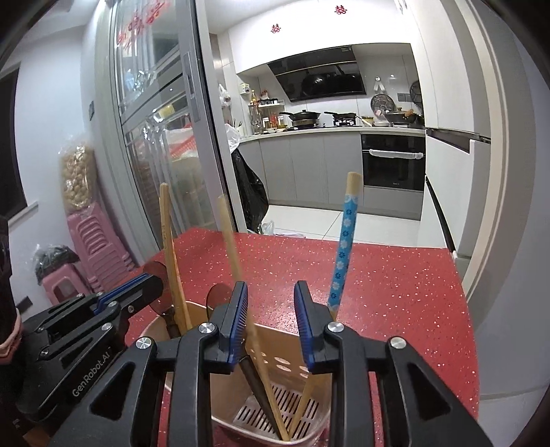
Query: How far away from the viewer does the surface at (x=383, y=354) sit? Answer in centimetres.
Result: Looking through the camera, the surface at (x=383, y=354) is about 6 centimetres away.
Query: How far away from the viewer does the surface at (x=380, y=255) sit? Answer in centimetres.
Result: Looking through the camera, the surface at (x=380, y=255) is about 40 centimetres away.
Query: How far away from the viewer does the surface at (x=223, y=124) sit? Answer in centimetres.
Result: Looking through the camera, the surface at (x=223, y=124) is about 52 centimetres away.
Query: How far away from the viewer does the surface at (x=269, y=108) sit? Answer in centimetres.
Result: Looking through the camera, the surface at (x=269, y=108) is about 214 centimetres away.
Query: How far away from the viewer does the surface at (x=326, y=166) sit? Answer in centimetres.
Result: Looking through the camera, the surface at (x=326, y=166) is about 178 centimetres away.
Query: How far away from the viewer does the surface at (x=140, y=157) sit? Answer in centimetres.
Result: Looking through the camera, the surface at (x=140, y=157) is about 85 centimetres away.
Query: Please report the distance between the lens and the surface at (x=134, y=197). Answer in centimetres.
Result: In this image, the depth of the surface at (x=134, y=197) is roughly 95 centimetres.
